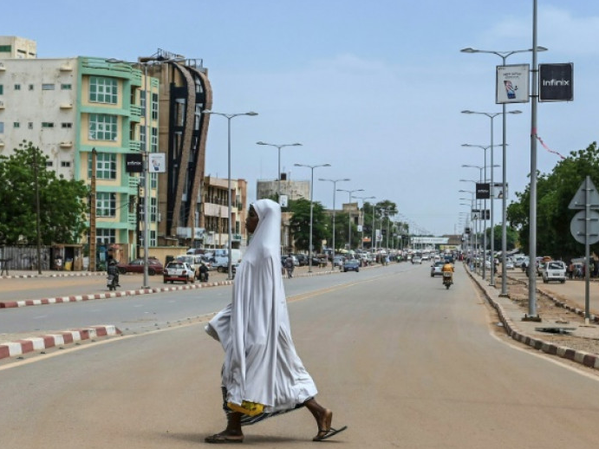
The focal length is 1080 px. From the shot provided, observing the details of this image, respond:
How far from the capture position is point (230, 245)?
65055mm

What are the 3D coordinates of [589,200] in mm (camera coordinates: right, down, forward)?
(6509, -536, 24281)

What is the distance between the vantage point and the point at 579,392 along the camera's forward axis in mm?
12661

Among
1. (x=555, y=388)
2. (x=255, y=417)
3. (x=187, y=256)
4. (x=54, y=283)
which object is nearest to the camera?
(x=255, y=417)

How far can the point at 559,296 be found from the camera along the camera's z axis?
50.8 m

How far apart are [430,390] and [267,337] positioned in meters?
4.53

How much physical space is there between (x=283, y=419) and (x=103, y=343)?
975 cm

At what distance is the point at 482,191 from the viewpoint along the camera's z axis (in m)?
60.1

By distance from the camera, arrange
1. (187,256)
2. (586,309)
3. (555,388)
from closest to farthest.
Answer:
(555,388) < (586,309) < (187,256)

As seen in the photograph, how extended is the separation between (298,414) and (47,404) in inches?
93.5

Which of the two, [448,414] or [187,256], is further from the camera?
[187,256]

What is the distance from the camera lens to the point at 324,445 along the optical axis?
8199mm

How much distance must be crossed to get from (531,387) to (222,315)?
593cm

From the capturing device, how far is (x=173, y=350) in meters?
17.2

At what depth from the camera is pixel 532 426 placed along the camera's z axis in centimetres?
953

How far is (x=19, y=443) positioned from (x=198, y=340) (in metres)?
11.7

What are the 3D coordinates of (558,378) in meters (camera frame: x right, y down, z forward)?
(3.43, 2.04, 14.29)

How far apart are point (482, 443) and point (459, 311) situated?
27077 millimetres

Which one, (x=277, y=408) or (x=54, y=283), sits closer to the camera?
(x=277, y=408)

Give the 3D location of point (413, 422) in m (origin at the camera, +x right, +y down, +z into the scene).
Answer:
(1.00, 1.73, 9.44)

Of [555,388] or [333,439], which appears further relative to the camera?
[555,388]

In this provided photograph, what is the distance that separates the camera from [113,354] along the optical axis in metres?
16.5

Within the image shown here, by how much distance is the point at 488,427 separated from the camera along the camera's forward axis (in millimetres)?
9283
